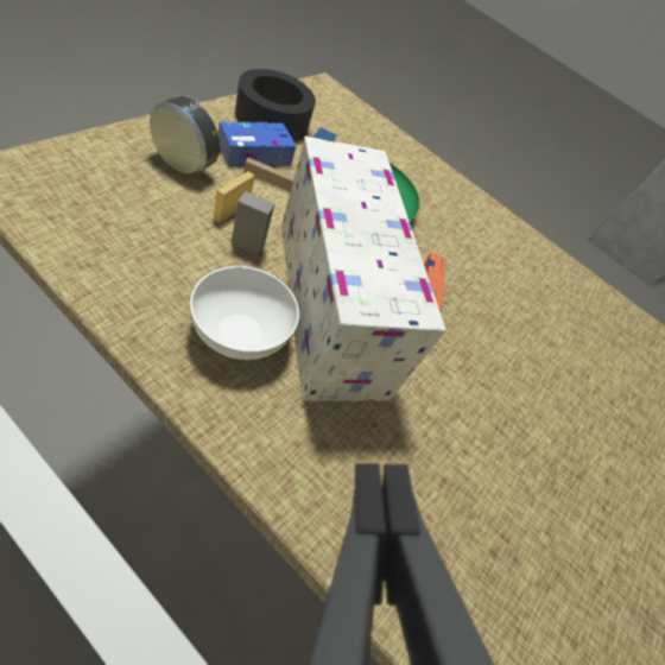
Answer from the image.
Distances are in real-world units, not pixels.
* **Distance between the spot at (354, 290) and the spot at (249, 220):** 19.0cm
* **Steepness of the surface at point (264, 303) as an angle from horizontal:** 42°
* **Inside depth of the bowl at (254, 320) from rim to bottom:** 4.1cm
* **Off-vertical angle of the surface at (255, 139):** 89°
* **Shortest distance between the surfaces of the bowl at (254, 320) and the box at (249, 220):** 6.2cm
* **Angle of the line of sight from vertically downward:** 40°
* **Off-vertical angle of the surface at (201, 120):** 56°
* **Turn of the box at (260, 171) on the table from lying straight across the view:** 15°
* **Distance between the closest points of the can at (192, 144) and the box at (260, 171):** 4.2cm
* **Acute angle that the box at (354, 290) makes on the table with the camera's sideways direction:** 81°
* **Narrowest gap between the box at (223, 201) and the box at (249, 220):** 2.5cm
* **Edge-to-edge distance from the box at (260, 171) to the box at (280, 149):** 0.6cm
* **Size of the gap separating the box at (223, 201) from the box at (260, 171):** 5.1cm
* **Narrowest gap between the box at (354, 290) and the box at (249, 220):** 2.3cm
